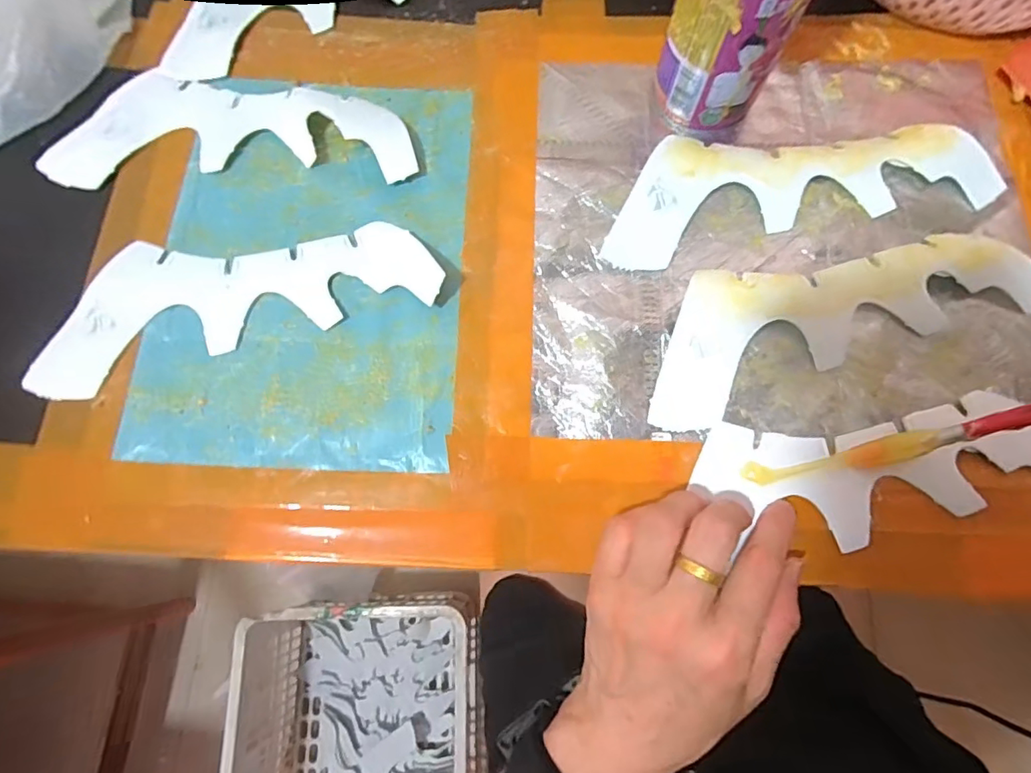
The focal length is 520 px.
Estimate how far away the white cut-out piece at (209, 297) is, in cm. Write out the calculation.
Opposite edges: (21, 380), (441, 264)
Physical size ≈ 23.3 cm
Size in the image = √((441 - 21)² + (380 - 264)²) = 436 px
Distance from the camera = focal length · physical size / size in the image = 520 · 23.3 / 436 = 27.8 cm
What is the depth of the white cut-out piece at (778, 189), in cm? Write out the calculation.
Opposite edges: (600, 249), (1002, 176)
Physical size ≈ 24.1 cm
Size in the image = √((1002 - 600)² + (249 - 176)²) = 409 px
Distance from the camera = focal length · physical size / size in the image = 520 · 24.1 / 409 = 30.6 cm
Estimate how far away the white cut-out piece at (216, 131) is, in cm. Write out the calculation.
Opposite edges: (36, 160), (415, 150)
Physical size ≈ 22.5 cm
Size in the image = √((415 - 36)² + (160 - 150)²) = 379 px
Distance from the camera = focal length · physical size / size in the image = 520 · 22.5 / 379 = 30.9 cm
